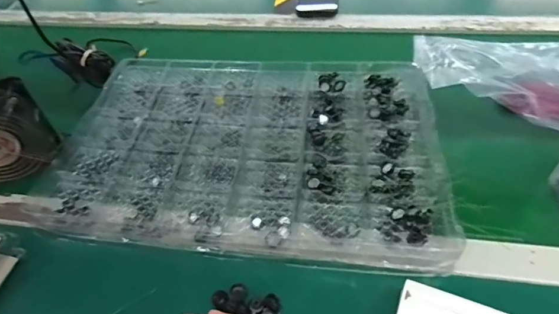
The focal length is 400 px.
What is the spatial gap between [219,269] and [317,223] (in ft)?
0.361

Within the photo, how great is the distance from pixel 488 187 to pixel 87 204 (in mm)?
540

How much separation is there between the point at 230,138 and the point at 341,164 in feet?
0.482

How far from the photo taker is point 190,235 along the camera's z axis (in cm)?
40.8

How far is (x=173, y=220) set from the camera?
0.418 metres

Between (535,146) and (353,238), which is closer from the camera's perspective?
(353,238)

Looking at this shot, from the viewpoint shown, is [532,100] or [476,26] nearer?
[532,100]

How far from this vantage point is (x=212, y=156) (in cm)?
49.1

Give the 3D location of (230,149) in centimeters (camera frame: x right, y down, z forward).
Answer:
(-6.2, -1.0, 49.4)

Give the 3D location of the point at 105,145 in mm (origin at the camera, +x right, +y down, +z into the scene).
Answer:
(-225, -15, 499)

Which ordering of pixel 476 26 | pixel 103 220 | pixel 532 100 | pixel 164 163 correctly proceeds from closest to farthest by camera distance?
pixel 103 220, pixel 164 163, pixel 532 100, pixel 476 26

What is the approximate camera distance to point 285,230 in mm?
408

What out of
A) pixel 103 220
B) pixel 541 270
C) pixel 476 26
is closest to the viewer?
pixel 541 270

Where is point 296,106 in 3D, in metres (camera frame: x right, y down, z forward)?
(0.023, -0.069, 0.547)

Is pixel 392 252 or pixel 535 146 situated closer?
pixel 392 252

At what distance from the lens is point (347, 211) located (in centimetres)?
41.9

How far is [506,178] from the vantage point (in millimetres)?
581

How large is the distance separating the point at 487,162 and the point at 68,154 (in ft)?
1.886

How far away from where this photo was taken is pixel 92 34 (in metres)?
0.757

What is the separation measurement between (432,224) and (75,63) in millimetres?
608

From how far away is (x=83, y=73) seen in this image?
24.96 inches

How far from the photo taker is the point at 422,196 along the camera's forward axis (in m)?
0.418

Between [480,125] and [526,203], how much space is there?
0.408 feet
